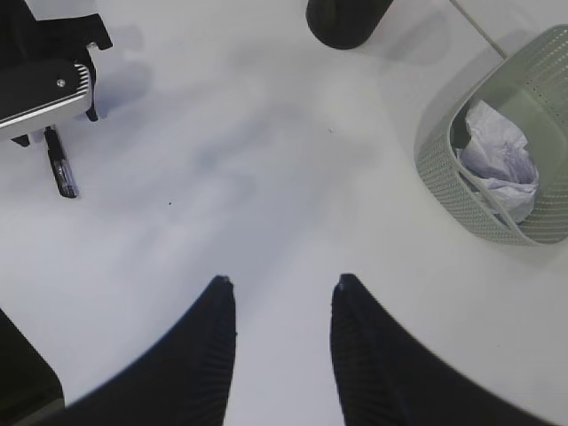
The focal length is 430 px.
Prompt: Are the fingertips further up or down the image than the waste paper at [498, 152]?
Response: Down

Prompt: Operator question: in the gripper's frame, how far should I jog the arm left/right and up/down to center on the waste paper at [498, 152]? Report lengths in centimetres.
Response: Right 22.3 cm; down 6.9 cm

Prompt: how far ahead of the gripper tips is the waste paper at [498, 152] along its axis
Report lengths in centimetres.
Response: 31.2 cm

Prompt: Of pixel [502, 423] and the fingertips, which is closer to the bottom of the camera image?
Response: Pixel [502, 423]

